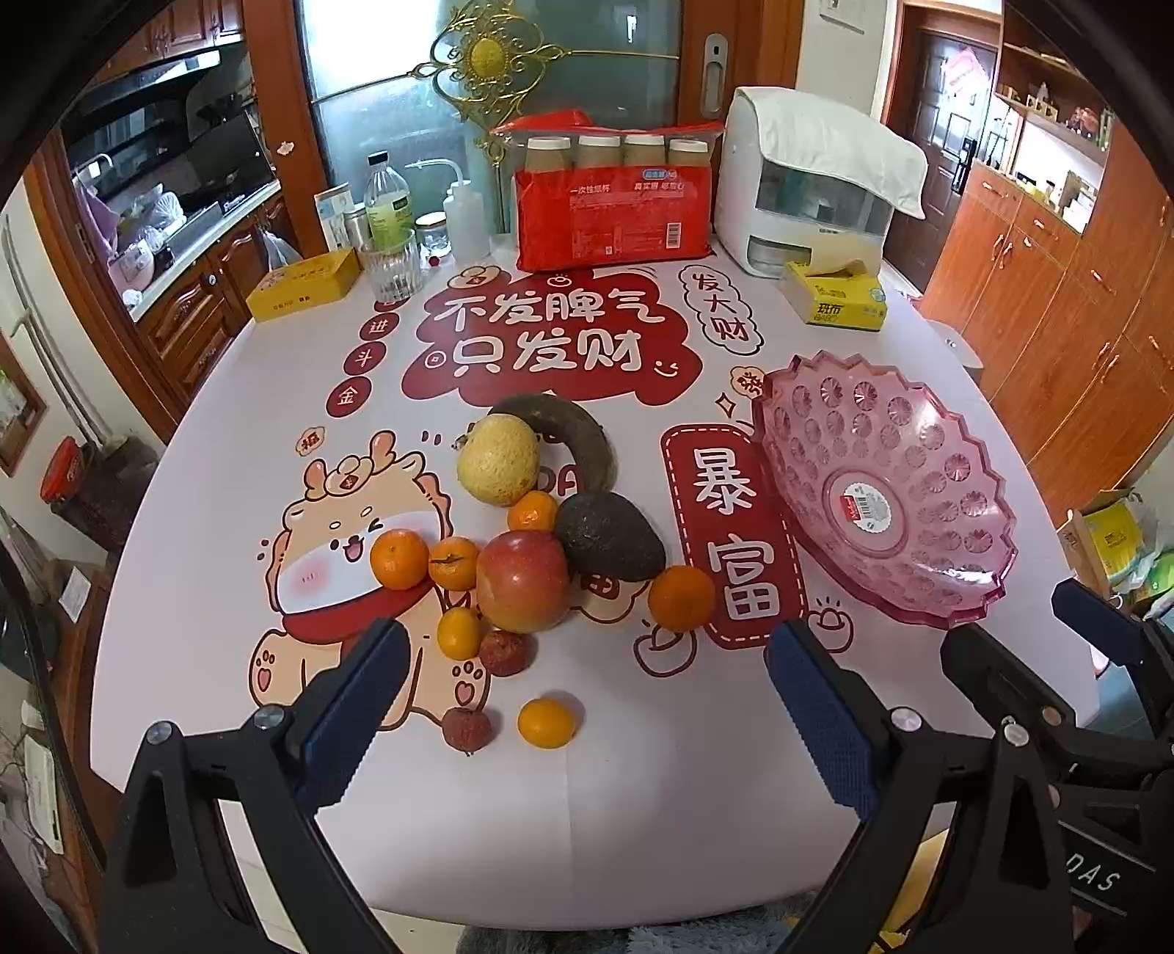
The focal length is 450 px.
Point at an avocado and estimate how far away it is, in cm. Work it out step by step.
Location: (605, 538)
Endpoints: (577, 493), (636, 581)
Size in the image = √((636 − 577)² + (581 − 493)²) = 106 px
Real size ≈ 7.2 cm
Depth = focal length × real size / size in the image = 450 × 7.2 / 106 = 30.6 cm
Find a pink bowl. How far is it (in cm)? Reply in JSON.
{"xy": [890, 494], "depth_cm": 36.1}
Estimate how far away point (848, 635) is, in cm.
29.4
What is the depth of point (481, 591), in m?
0.28
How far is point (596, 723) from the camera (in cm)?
26.8
